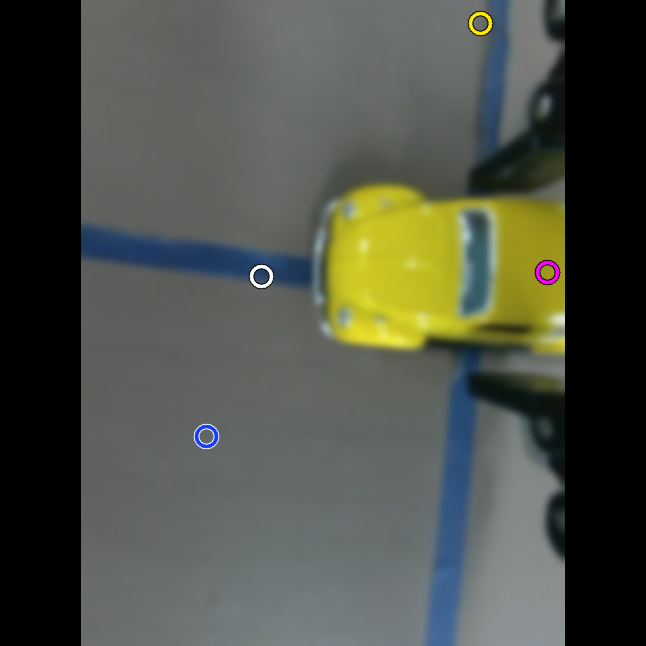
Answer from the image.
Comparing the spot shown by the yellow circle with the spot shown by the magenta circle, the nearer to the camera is the spot shown by the magenta circle.
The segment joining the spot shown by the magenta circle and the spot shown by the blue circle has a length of 11.1 centimeters.
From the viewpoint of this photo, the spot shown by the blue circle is 14.6 centimeters away.
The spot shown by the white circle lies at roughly 15.1 centimeters from the camera.
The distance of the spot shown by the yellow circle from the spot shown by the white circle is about 12.2 centimeters.
